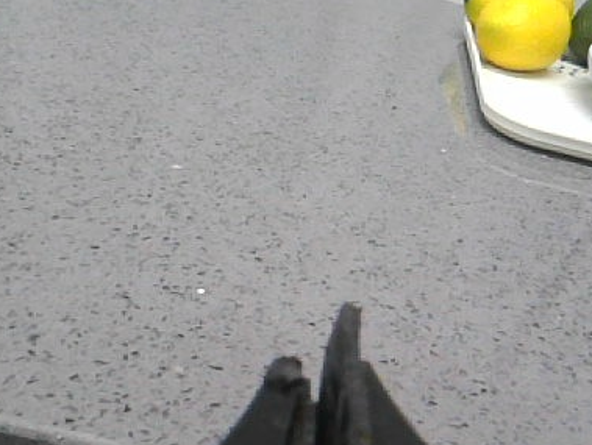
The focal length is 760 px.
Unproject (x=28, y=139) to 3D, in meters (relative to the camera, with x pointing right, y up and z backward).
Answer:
(-0.105, 0.033, -0.310)

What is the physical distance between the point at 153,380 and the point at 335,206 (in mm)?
130

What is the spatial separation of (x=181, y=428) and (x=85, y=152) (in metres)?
0.153

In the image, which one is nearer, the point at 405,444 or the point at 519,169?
the point at 405,444

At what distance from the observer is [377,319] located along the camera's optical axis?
24.9 cm

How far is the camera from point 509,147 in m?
0.417

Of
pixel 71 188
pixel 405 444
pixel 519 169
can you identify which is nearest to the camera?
pixel 405 444

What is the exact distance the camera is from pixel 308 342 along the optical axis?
0.758 feet

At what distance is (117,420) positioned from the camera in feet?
0.622

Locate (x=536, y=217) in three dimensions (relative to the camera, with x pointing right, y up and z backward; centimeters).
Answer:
(10.9, 0.2, -34.2)

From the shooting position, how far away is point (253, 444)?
3.52 inches

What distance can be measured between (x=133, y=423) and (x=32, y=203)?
0.359 ft

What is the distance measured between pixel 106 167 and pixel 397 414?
226 millimetres

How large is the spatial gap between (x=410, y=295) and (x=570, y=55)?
16.95 inches

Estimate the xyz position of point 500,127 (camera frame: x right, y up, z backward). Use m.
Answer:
(0.114, 0.053, -0.426)

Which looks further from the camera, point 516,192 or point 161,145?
point 516,192

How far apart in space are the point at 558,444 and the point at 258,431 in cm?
14.9

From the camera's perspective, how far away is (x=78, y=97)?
35.6 cm

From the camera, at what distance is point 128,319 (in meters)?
0.225

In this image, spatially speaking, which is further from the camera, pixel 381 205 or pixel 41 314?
pixel 381 205

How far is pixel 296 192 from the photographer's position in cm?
31.7

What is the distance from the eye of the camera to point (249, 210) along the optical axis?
297mm

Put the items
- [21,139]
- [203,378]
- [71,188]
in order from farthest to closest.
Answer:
[21,139]
[71,188]
[203,378]
